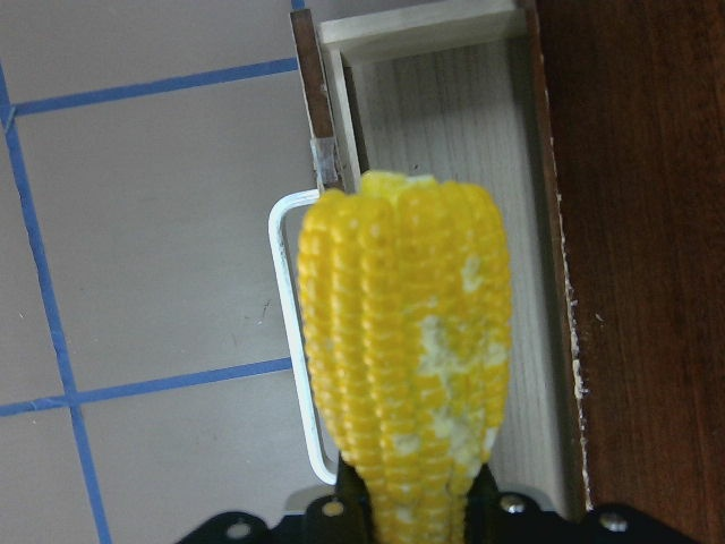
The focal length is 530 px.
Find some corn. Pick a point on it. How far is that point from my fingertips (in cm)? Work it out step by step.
Where the fingertips would meet: pixel (406, 462), depth: about 16.0 cm
Corn: pixel (402, 364), depth: about 11.3 cm
Ahead = object depth - fingertip depth = 11.3 - 16.0 = -4.7 cm
Right of the fingertips: about -0.4 cm
Down from the fingertips: about -3.8 cm
Distance = sqrt(ahead^2 + right^2 + down^2) = sqrt((-4.7)^2 + (-0.4)^2 + (-3.8)^2) = 6.1 cm
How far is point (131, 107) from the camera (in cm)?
41.5
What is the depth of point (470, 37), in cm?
28.6
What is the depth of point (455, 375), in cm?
11.6
